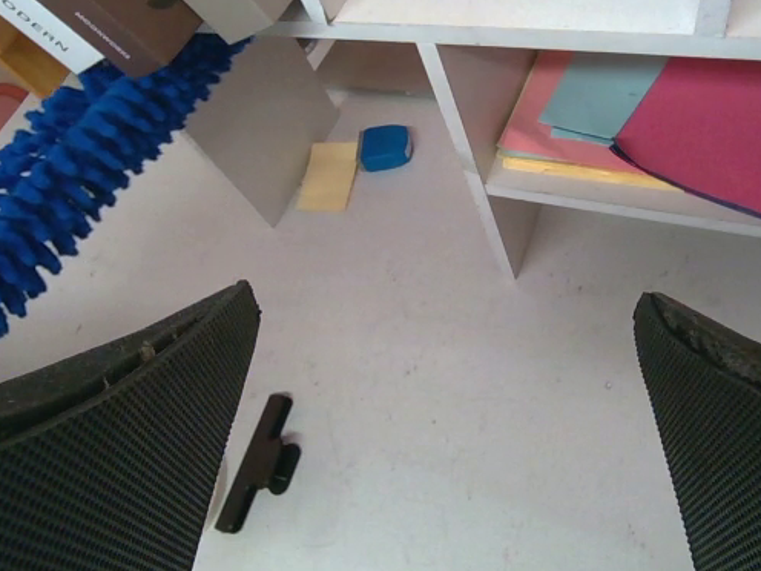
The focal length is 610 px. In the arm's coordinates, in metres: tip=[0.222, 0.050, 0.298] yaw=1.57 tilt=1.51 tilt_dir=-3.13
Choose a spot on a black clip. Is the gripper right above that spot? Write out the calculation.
Black clip: pixel (270, 461)
Going straight down, the gripper lands at: (564, 526)
Offset right in the picture ≈ -0.205 m
Offset up in the picture ≈ 0.048 m
Picture right, in the arm's axes = (cos(yaw), sin(yaw)) = (cos(1.57), sin(1.57)) = (0.001, 1.000)
Picture up, in the arm's axes = (-sin(yaw), cos(yaw)) = (-1.000, 0.001)
Move = offset right * picture right + offset up * picture up = -0.205 * (0.001, 1.000) + 0.048 * (-1.000, 0.001) = (-0.048, -0.205) m
Target = tip + move = (0.222, 0.050) + (-0.048, -0.205) = (0.174, -0.155) m
Length of the move = sqrt((-0.048)^2 + (-0.205)^2) = 0.211 m
Lined up (within 0.02 m)? 0.211 >= 0.02, so no
